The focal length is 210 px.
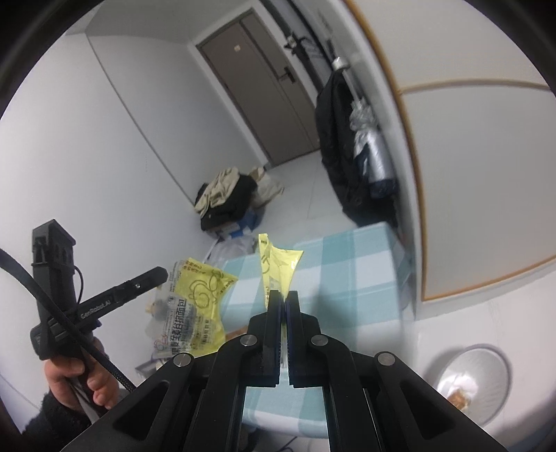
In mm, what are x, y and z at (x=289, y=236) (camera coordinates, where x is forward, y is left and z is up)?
(1343, -70, -69)

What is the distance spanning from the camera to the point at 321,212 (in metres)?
1.378

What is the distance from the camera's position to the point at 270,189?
1828 millimetres

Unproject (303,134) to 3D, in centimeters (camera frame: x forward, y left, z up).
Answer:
(241.5, -29.9, 111.0)

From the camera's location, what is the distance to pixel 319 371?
6.3 centimetres

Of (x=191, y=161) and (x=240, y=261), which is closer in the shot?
(x=240, y=261)

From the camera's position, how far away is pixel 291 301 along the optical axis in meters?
0.108

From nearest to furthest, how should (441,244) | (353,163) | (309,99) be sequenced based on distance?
1. (441,244)
2. (353,163)
3. (309,99)

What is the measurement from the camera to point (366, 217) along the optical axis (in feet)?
1.795

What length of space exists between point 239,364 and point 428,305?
0.672 meters

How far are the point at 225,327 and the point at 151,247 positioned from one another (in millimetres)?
992

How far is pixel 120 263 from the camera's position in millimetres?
937

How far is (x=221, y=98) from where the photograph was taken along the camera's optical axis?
7.335ft

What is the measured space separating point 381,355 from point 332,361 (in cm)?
1.9

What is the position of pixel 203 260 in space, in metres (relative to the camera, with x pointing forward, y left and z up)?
(1.483, 0.543, -0.246)

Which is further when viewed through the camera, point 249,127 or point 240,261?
point 249,127

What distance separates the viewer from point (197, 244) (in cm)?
148.0

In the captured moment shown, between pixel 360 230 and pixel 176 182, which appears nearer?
pixel 360 230

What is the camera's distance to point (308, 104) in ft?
7.092

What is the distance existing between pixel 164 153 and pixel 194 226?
607 mm

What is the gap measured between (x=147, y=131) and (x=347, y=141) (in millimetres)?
1459

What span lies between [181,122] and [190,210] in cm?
83.0

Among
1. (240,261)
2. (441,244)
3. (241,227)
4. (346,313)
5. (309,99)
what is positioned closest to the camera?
(346,313)
